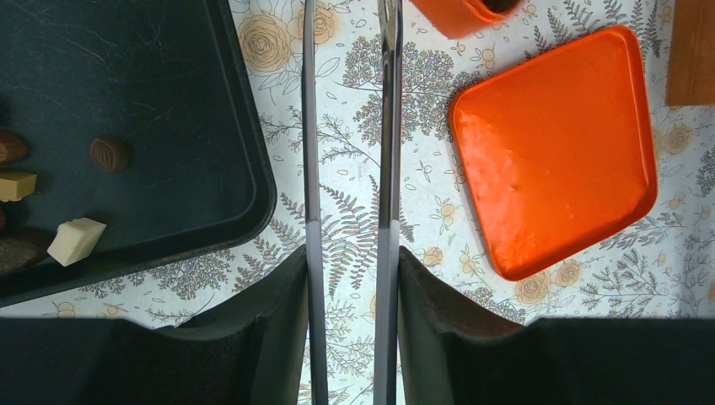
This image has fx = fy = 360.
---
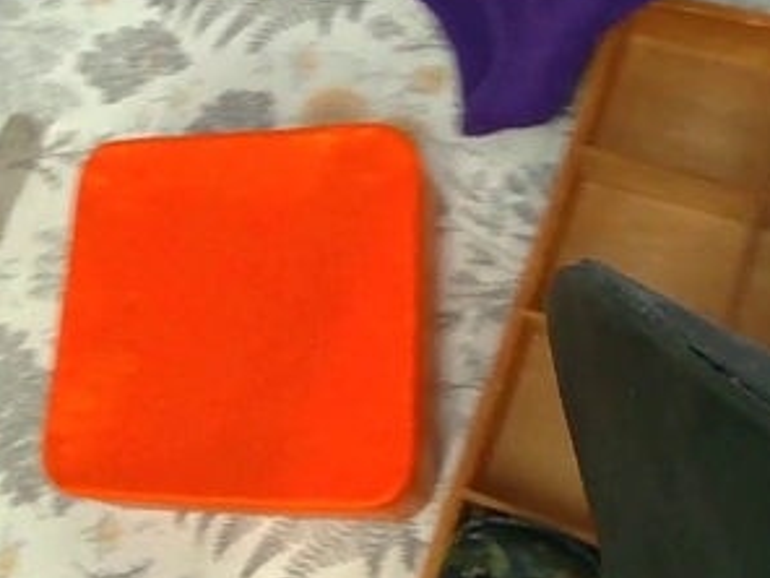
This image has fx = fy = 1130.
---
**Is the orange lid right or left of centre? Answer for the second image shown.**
Left.

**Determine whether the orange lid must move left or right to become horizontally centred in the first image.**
Left.

